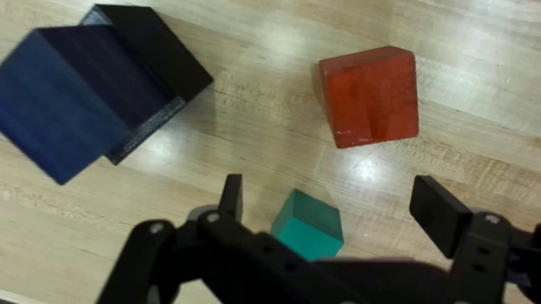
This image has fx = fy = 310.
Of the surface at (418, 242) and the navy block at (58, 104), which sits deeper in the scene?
the surface at (418, 242)
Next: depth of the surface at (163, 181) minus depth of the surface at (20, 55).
approximately 154 mm
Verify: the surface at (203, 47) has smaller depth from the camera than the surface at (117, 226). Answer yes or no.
yes
